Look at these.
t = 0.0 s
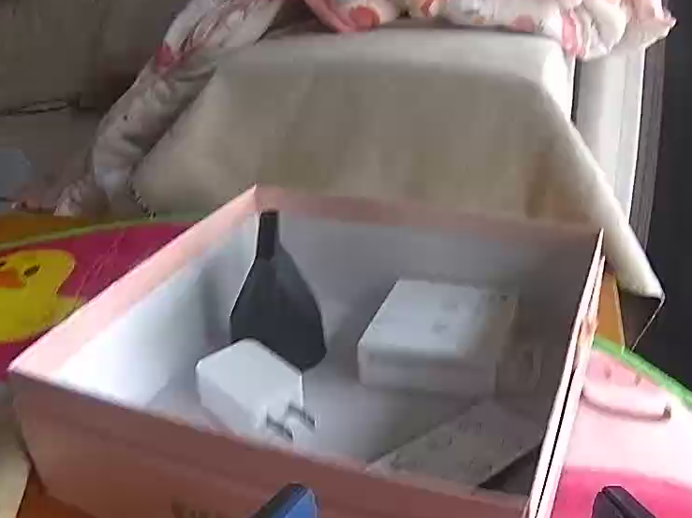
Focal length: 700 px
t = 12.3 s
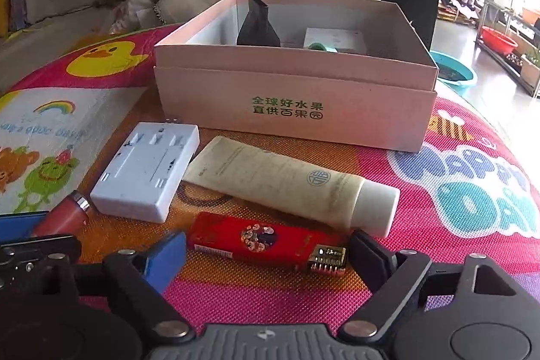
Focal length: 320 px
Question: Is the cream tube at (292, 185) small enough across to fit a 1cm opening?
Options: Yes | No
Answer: No

